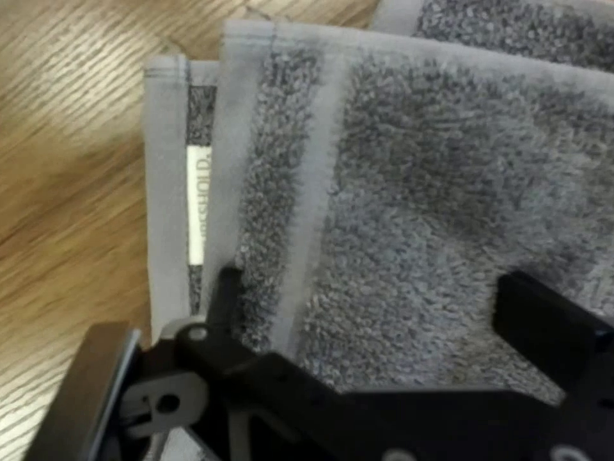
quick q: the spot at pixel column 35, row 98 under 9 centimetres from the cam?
Nope
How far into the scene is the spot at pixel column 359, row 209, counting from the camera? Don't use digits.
Fifteen centimetres
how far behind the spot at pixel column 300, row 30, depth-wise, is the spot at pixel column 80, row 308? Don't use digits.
Four centimetres
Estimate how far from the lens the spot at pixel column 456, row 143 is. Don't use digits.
Fourteen centimetres
